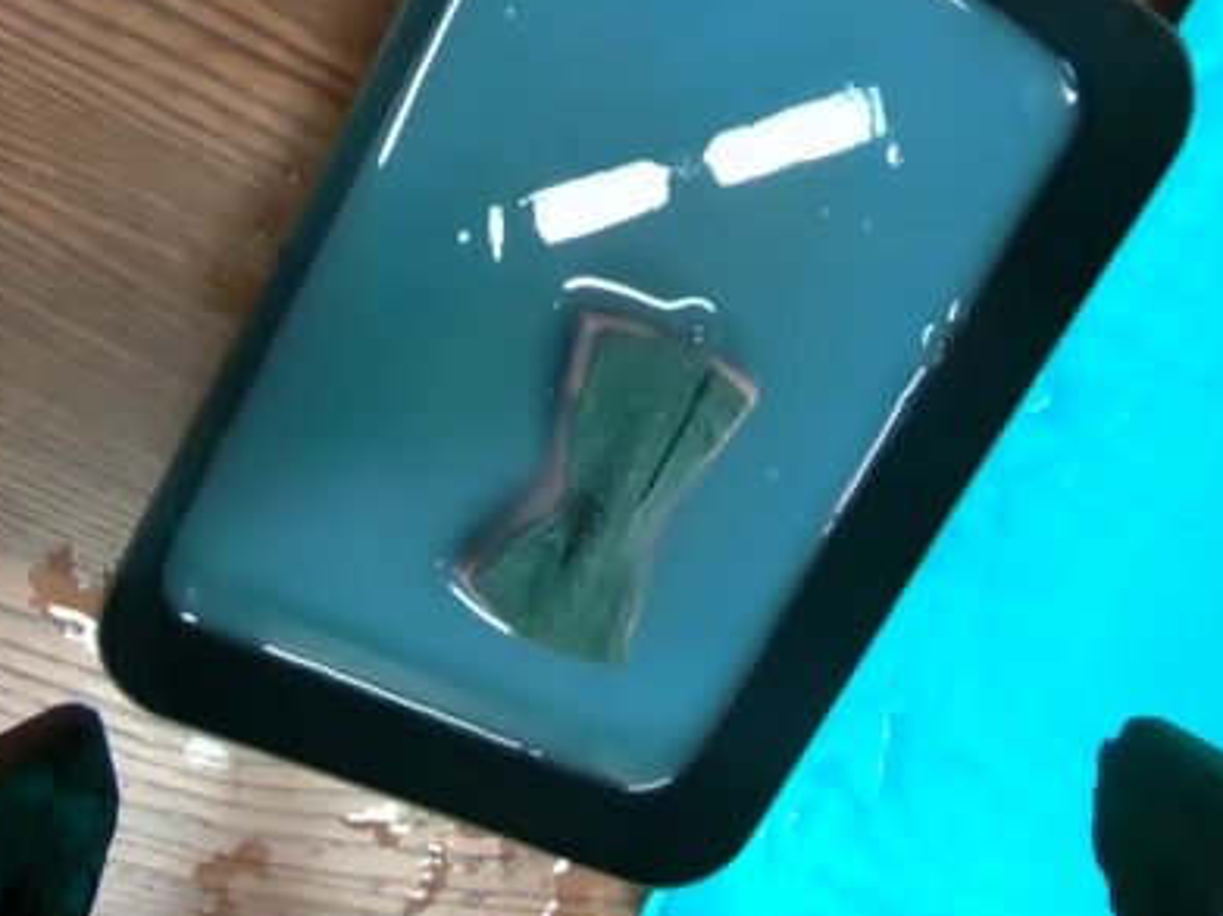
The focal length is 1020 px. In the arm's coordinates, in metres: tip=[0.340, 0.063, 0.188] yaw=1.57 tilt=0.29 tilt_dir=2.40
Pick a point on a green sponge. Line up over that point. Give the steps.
Green sponge: pixel (605, 489)
Going straight down, the gripper lands at: (468, 362)
Error right in the picture ≈ 0.034 m
Error up in the picture ≈ -0.032 m
Picture right, in the arm's axes = (cos(yaw), sin(yaw)) = (cos(1.57), sin(1.57)) = (0.001, 1.000)
Picture up, in the arm's axes = (-sin(yaw), cos(yaw)) = (-1.000, 0.001)
Move = error right × picture right + error up × picture up = 0.034 × (0.001, 1.000) + (-0.032) × (-1.000, 0.001) = (0.032, 0.034) m
Target = tip + move = (0.340, 0.063) + (0.032, 0.034) = (0.372, 0.097) m
Length of the move = √(0.032² + 0.034²) = 0.047 m
Lined up before moving (within 0.02 m)? 0.047 ≥ 0.02, so no
